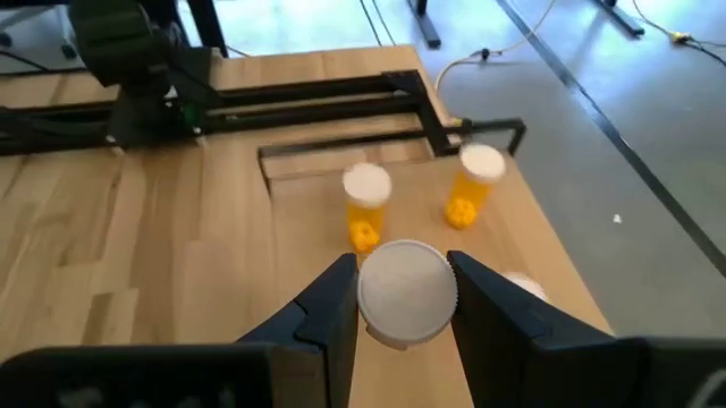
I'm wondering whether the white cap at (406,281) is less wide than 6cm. yes
